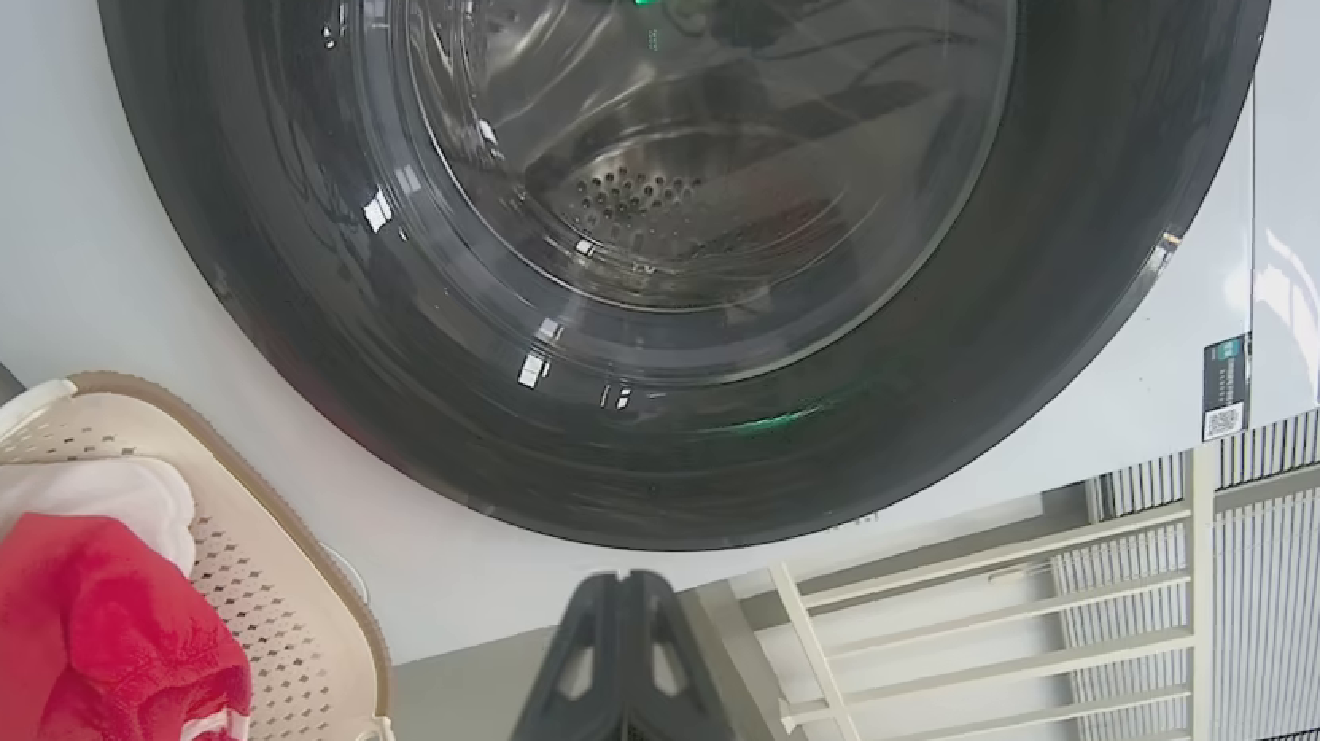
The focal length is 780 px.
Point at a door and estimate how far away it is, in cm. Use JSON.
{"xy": [1131, 232], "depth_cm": 34.2}
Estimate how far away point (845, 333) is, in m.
0.41
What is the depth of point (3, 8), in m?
0.36
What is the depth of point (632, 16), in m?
0.38
